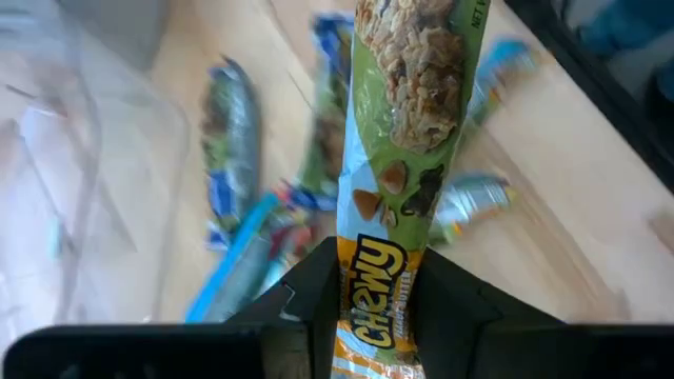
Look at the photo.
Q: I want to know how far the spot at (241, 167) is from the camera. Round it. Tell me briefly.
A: 9 inches from the camera.
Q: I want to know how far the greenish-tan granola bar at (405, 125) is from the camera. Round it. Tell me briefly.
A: 3 inches from the camera.
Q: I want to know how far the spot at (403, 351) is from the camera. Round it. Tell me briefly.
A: 4 inches from the camera.
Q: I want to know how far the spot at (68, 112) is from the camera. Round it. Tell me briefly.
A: 11 inches from the camera.
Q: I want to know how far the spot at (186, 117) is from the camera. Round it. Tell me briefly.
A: 10 inches from the camera.
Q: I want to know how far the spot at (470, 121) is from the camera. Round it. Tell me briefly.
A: 8 inches from the camera.
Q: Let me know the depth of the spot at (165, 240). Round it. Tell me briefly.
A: 10 inches, roughly.
